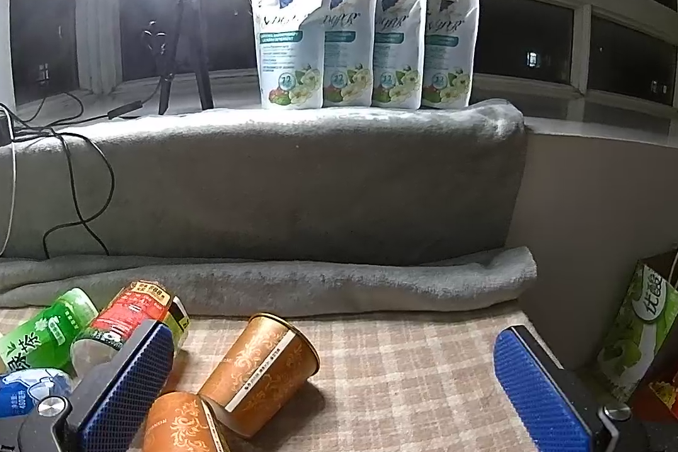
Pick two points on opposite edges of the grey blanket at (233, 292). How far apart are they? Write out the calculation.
Physical span: about 5.8 cm
Endpoints: (233, 260), (234, 315)
Apparent span = sqrt((234 - 233)^2 + (315 - 260)^2) = 55 px
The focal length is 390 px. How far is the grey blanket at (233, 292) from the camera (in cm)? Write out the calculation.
Depth = focal length * physical span / apparent span = 390 * 5.8 / 55 = 41.1 cm
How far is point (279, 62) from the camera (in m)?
0.452
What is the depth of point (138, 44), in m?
1.017
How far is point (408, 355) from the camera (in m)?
0.345
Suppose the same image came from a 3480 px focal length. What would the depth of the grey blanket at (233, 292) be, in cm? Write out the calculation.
Depth = focal length * physical span / apparent span = 3480 * 5.8 / 55 = 367.0 cm
